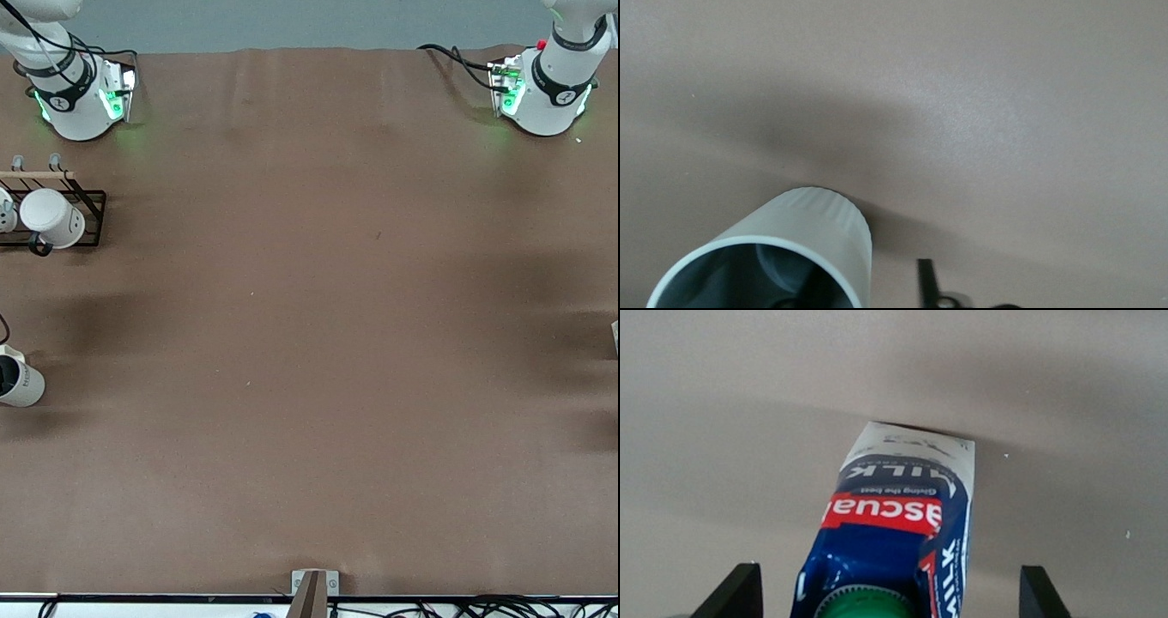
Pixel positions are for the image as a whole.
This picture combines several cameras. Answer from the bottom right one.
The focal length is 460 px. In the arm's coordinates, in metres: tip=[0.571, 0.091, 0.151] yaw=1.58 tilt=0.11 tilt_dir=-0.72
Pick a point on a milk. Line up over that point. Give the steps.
Milk: at (897, 517)
Spot straight below the gripper: (890, 593)
Offset right in the picture: about 0.005 m
Offset up in the picture: about 0.034 m
Picture right, in the arm's axes = (cos(yaw), sin(yaw)) = (cos(1.58), sin(1.58)) = (-0.009, 1.000)
Picture up, in the arm's axes = (-sin(yaw), cos(yaw)) = (-1.000, -0.009)
Move = offset right * picture right + offset up * picture up = 0.005 * (-0.009, 1.000) + 0.034 * (-1.000, -0.009) = (-0.034, 0.005) m
Target = tip + move = (0.571, 0.091) + (-0.034, 0.005) = (0.537, 0.096) m
Length of the move = sqrt((-0.034)^2 + 0.005^2) = 0.034 m
Lined up to begin with (within 0.02 m)? 0.034 >= 0.02, so no
